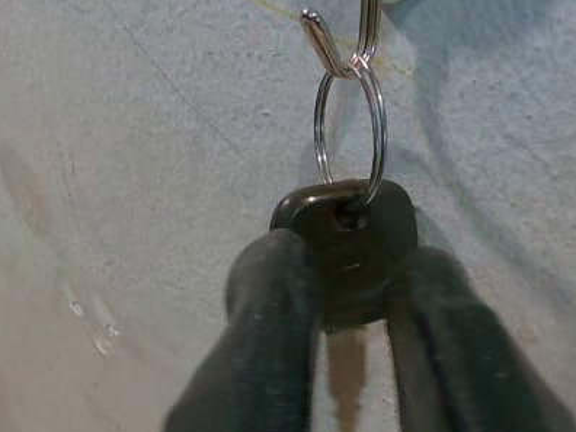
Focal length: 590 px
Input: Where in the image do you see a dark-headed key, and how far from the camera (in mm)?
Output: column 351, row 243, 124 millimetres
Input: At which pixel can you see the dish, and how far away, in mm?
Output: No dish in view, so I can't say.
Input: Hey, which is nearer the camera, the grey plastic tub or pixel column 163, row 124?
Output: No grey plastic tub in view, so I can't say.
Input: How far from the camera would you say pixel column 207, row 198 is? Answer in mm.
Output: About 187 millimetres from the camera.
